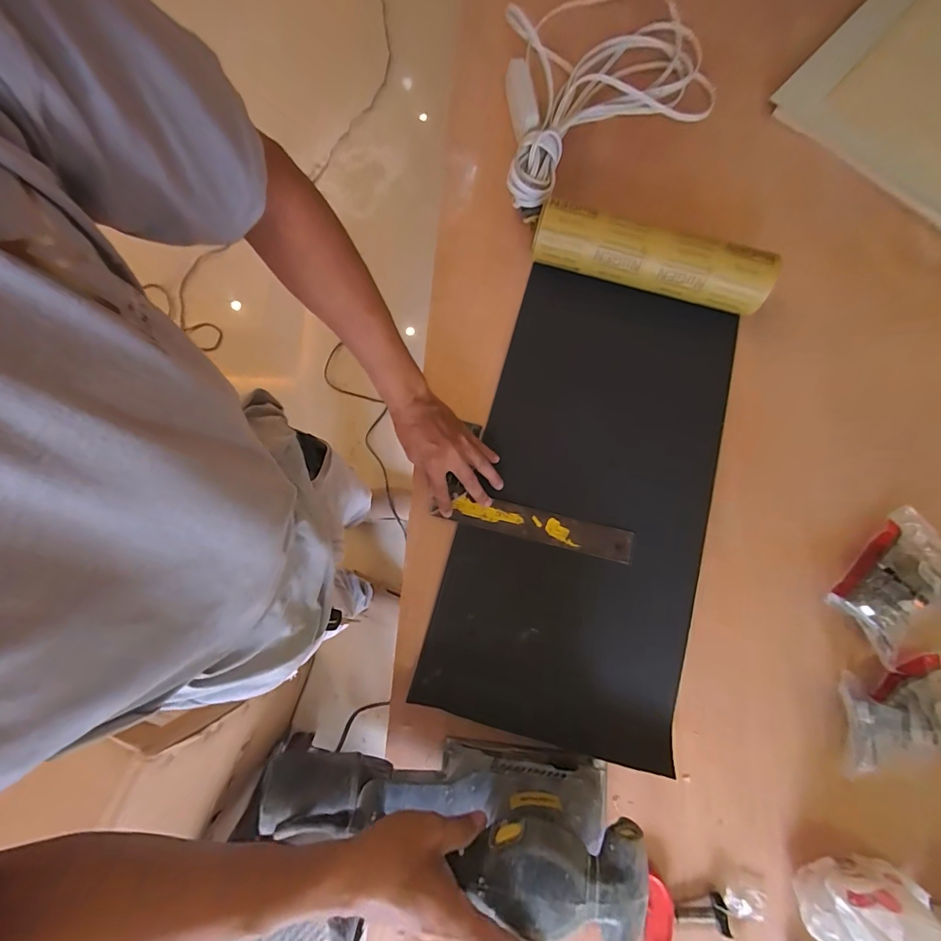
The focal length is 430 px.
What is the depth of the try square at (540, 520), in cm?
54.3
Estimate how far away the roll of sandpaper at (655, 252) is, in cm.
56.2
